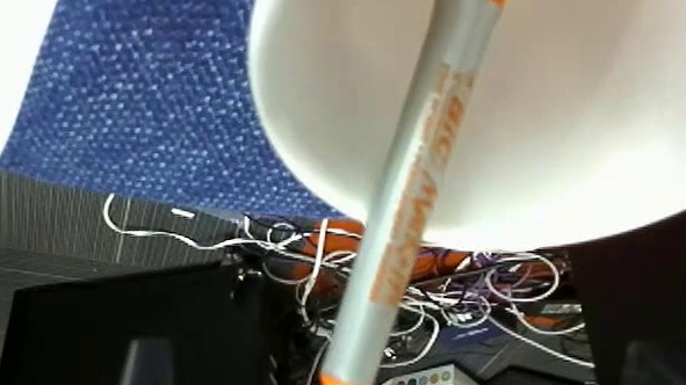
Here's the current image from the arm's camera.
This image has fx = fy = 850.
**Question:** Which object, the spot at [369, 48] or the spot at [599, 283], has more distance to the camera? Answer in a sentence.
**Answer:** The spot at [599, 283] is further away.

**Question:** Work out how far the marker seen at [413, 160] is from the camera's viewpoint. Give it in cm. Tell me briefly.
**Answer:** Roughly 14.6 cm.

**Question:** What's the distance to the spot at [143, 75] from the camera position in cm? Tell me briefly.
**Answer:** Around 23.5 cm.

**Question:** I want to know how far the spot at [635, 360] is from the camera. Give it in cm. Answer in a sentence.
**Answer:** The spot at [635, 360] sits about 16.1 cm away.

**Question:** Depth reading at the spot at [669, 150] in cm? Answer in a sentence.
**Answer:** Its depth is about 15.9 cm.

